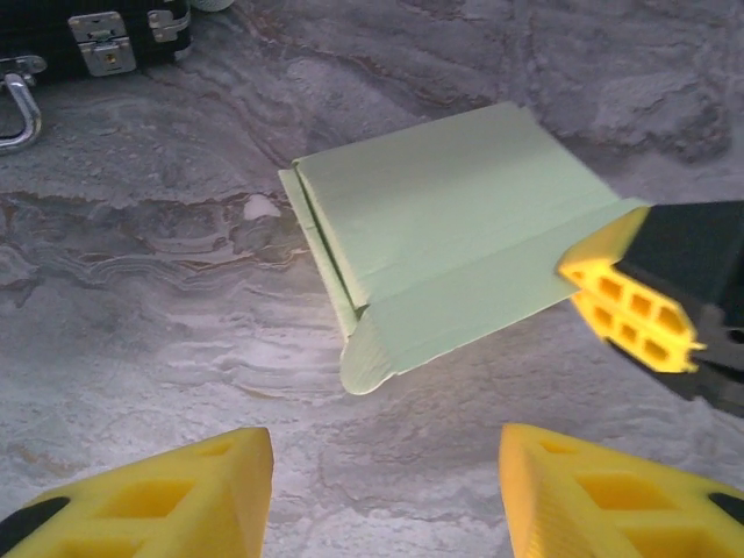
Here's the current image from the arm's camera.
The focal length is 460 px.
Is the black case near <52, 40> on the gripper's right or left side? I'm going with left.
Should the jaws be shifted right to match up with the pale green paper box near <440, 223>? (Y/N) Y
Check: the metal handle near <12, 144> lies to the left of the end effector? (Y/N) Y
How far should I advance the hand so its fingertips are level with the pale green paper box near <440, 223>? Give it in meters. The pale green paper box near <440, 223> is 0.147 meters ahead.
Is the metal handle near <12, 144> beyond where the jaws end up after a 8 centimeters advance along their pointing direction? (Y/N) Y
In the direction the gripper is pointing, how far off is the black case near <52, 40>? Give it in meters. 0.210 meters.
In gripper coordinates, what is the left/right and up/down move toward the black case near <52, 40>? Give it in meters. To line the gripper up with the black case near <52, 40> in its own frame, it should move 0.182 meters left and 0.084 meters up.
